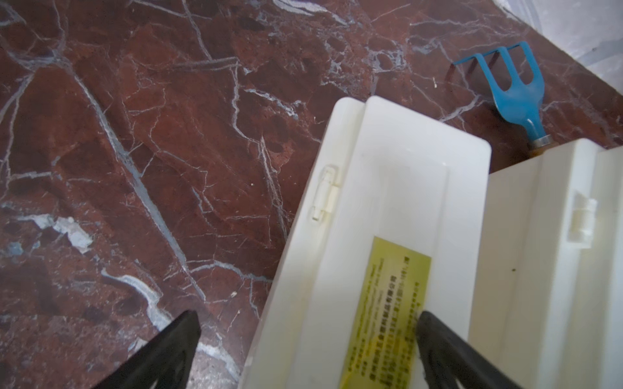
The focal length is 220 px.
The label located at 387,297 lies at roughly 98 millimeters from the camera.
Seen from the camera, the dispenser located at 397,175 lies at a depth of 110 millimeters.
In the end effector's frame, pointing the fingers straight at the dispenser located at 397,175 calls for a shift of 46 millimeters to the right and 48 millimeters up.
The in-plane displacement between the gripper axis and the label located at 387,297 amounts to 36 millimeters to the right and 7 millimeters up.
